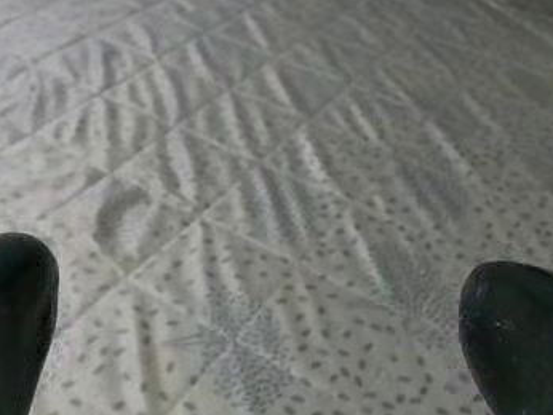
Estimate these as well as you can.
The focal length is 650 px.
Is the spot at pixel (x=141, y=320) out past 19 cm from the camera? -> Yes
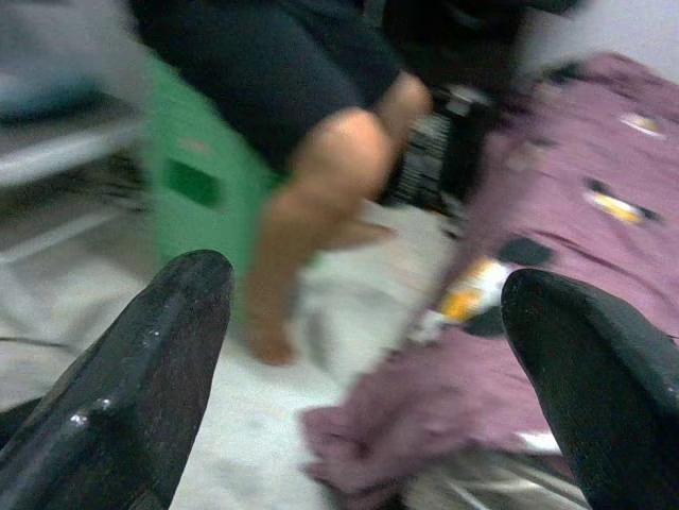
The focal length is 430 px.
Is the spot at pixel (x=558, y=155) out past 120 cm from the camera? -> No
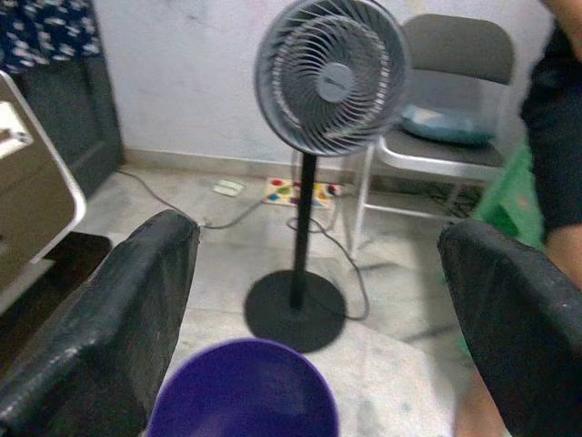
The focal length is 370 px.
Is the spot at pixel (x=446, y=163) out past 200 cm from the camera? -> No
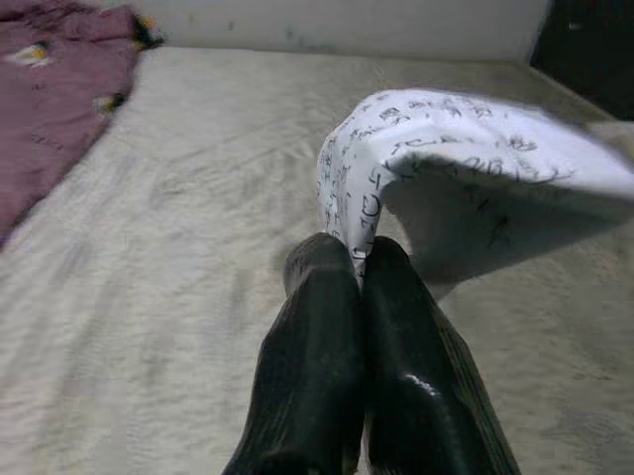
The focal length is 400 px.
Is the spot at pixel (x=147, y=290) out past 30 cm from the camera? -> Yes
